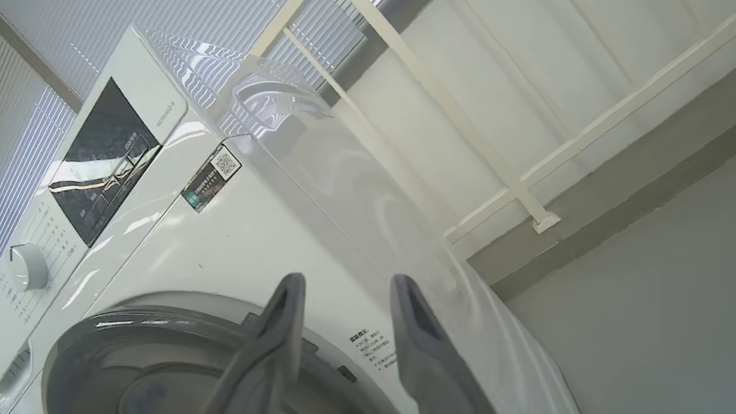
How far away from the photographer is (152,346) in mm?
335

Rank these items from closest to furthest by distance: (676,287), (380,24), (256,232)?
(256,232), (676,287), (380,24)

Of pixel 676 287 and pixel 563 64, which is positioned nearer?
pixel 676 287

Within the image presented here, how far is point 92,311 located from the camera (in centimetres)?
37.3

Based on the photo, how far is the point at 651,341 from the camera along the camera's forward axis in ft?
2.296

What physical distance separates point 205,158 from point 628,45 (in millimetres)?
1111

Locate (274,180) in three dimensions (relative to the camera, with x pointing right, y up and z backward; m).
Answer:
(-0.080, 0.022, -0.318)

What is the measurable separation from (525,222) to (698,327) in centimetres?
54.7

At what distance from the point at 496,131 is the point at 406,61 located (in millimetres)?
320

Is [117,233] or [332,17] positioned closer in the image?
[117,233]

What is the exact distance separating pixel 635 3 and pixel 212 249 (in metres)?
1.150

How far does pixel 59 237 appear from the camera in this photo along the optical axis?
1.193 feet

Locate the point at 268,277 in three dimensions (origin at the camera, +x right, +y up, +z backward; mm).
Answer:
(-86, -61, -315)

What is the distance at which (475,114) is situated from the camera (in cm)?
110.0

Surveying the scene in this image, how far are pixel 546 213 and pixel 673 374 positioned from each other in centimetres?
54.9

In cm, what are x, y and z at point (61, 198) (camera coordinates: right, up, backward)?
(-31.6, 1.0, -35.7)

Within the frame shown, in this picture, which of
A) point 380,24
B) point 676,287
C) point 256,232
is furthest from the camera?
point 380,24

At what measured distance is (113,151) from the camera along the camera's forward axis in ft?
1.076

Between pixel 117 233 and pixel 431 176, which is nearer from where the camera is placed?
pixel 117 233

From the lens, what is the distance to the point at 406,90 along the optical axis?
1094mm

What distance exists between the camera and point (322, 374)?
30.7cm

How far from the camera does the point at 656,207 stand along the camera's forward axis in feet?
3.144

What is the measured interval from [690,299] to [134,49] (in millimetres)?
936
